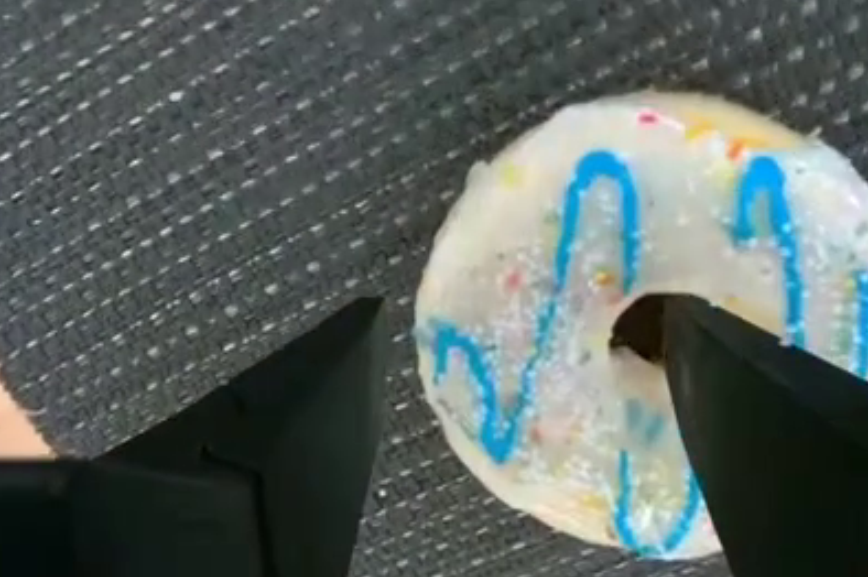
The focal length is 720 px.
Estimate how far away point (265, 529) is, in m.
0.060
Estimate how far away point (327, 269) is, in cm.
14.8
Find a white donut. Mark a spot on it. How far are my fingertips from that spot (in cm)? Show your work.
Where the fingertips would meet: pixel (531, 333), depth ≈ 11.0 cm
White donut: pixel (659, 192), depth ≈ 11.1 cm
Forward = object depth - fingertip depth = 11.1 - 11.0 = 0.1 cm
Right of the fingertips ≈ 2.0 cm
Down from the fingertips ≈ -2.2 cm
Straight-line distance = √(forward² + right² + down²) = √(0.1² + 2.0² + (-2.2)²) = 3.0 cm
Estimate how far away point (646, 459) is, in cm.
11.8
